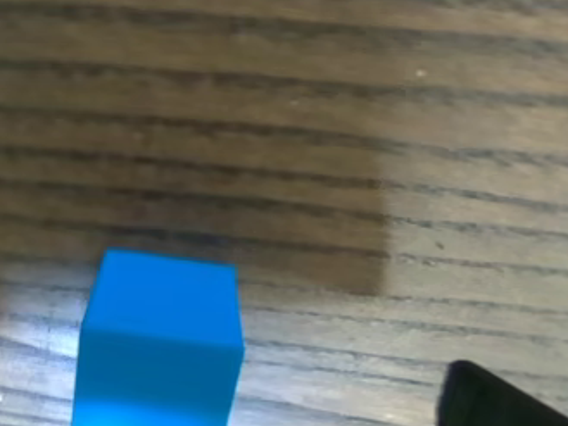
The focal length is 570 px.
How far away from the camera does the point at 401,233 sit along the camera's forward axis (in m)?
0.116

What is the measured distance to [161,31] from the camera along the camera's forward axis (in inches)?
3.72

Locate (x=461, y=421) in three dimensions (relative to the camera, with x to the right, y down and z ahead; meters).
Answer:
(0.027, 0.033, 0.093)

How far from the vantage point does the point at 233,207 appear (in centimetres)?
10.9

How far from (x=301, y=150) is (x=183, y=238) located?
1.11 inches

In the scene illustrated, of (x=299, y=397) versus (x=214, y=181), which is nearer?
(x=214, y=181)

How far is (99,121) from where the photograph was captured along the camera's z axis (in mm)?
99

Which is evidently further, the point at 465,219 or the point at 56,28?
the point at 465,219

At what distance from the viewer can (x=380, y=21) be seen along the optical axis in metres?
0.100

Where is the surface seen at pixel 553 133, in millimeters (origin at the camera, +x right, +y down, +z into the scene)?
(49, -15, 113)

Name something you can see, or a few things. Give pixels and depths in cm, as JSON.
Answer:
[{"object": "blue cube", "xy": [157, 354], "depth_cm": 8.8}]

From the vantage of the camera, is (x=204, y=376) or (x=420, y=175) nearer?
(x=204, y=376)

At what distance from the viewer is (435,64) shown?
0.104 metres

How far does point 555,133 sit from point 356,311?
51mm

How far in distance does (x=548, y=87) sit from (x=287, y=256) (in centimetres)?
5.7

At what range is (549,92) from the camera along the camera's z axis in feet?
0.360

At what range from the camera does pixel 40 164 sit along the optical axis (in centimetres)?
10.0
